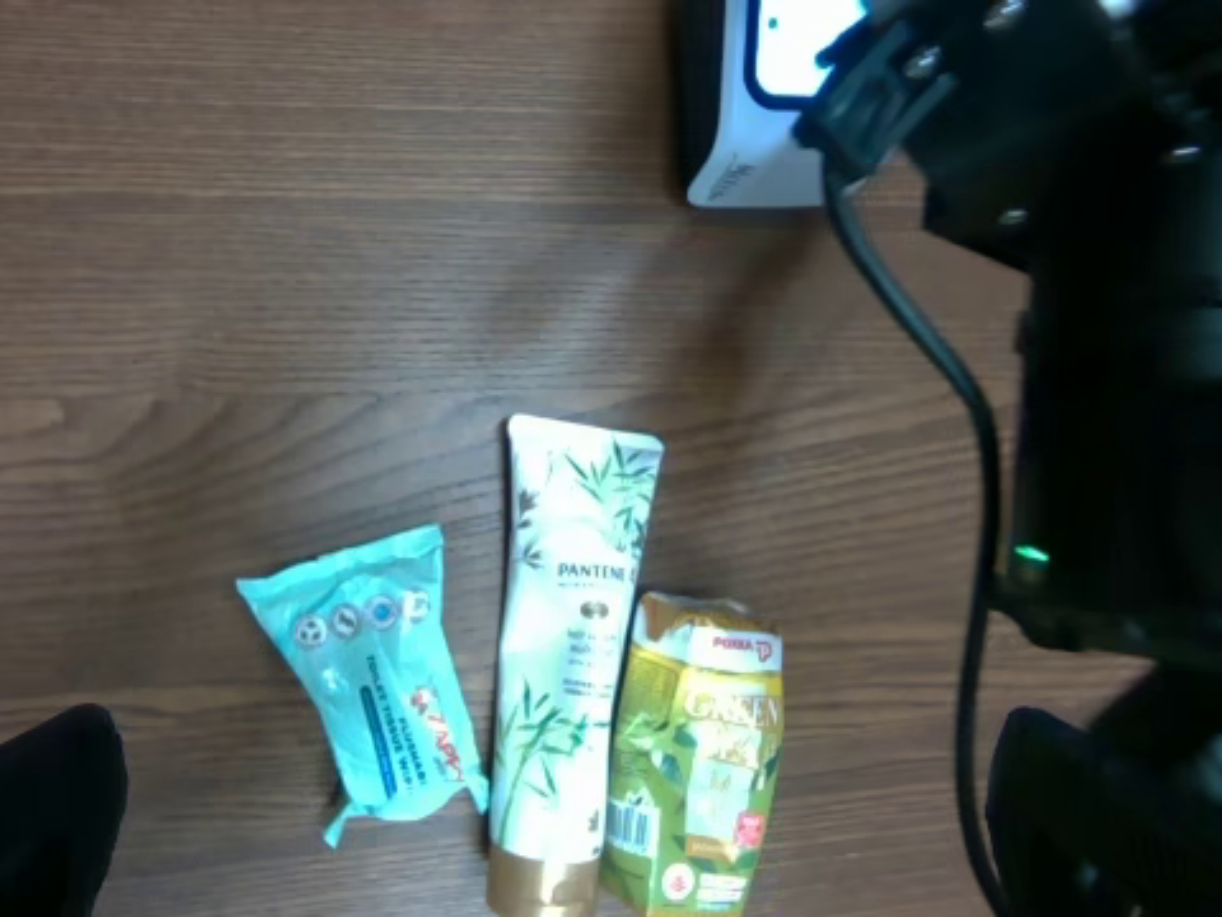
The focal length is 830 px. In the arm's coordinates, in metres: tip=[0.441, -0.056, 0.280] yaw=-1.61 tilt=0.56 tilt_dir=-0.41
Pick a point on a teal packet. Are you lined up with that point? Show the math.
Teal packet: at (350, 610)
Where the gripper would land: (400, 575)
Offset right in the image ≈ -0.020 m
Offset up in the image ≈ -0.014 m
Image right, in the arm's axes = (cos(yaw), sin(yaw)) = (cos(-1.61), sin(-1.61)) = (-0.039, -0.999)
Image up, in the arm's axes = (-sin(yaw), cos(yaw)) = (0.999, -0.039)
Move = offset right × image right + offset up × image up = -0.020 × (-0.039, -0.999) + (-0.014) × (0.999, -0.039) = (-0.013, 0.021) m
New position = tip + move = (0.441, -0.056) + (-0.013, 0.021) = (0.428, -0.035) m
Length of the move = √((-0.013)² + 0.021²) = 0.025 m
Lined up (within 0.02 m)? 0.025 ≥ 0.02, so no
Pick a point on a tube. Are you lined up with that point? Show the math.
Tube: at (581, 467)
Where the gripper would land: (400, 575)
Offset right in the image ≈ 0.079 m
Offset up in the image ≈ 0.048 m
Image right, in the arm's axes = (cos(yaw), sin(yaw)) = (cos(-1.61), sin(-1.61)) = (-0.039, -0.999)
Image up, in the arm's axes = (-sin(yaw), cos(yaw)) = (0.999, -0.039)
Move = offset right × image right + offset up × image up = 0.079 × (-0.039, -0.999) + 0.048 × (0.999, -0.039) = (0.045, -0.081) m
New position = tip + move = (0.441, -0.056) + (0.045, -0.081) = (0.486, -0.137) m
Length of the move = √(0.045² + (-0.081)²) = 0.093 m
Lined up (within 0.02 m)? 0.093 ≥ 0.02, so no
